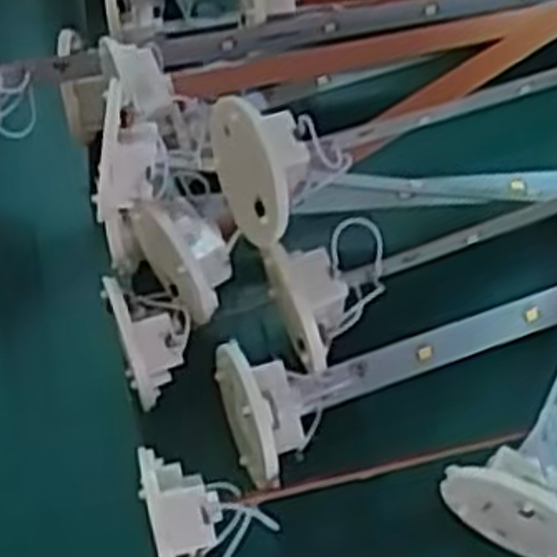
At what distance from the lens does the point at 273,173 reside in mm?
275

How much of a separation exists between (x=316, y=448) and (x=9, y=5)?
242 mm

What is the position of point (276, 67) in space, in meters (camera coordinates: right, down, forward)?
(-0.001, -0.067, 0.347)

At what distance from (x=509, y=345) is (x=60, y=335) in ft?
0.48

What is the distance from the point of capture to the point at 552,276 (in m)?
0.32

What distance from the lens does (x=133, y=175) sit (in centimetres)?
29.1

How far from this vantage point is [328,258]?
0.29 meters

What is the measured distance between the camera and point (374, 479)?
0.932ft

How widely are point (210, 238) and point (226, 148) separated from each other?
0.03m

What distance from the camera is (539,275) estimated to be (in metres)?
0.32

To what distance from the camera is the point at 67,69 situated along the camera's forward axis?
0.34 m

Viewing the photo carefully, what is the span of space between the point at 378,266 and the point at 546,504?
7.4cm

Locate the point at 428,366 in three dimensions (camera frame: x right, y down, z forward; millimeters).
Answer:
(41, 24, 311)

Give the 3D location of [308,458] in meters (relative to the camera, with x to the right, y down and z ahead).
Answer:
(0.008, 0.048, 0.301)

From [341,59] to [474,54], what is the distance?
0.04 m

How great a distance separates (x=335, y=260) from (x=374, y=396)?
0.140 ft

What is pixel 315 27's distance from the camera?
0.35 metres

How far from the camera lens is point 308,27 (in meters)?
0.35
